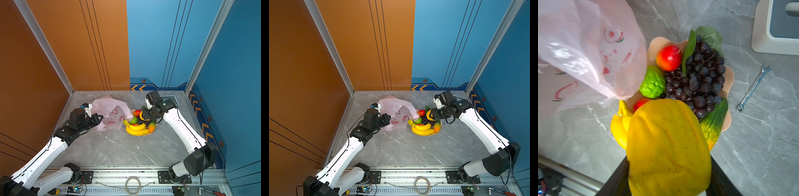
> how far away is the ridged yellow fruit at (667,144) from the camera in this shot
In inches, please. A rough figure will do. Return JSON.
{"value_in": 3}
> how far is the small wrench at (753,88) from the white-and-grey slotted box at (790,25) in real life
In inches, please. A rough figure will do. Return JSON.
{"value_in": 5}
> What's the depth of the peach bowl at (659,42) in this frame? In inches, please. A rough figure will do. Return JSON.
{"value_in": 10}
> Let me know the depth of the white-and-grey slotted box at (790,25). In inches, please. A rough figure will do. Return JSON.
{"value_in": 8}
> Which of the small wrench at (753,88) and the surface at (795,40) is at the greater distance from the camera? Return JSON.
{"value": "small wrench at (753,88)"}
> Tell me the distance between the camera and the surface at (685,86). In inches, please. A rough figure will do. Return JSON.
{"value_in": 9}
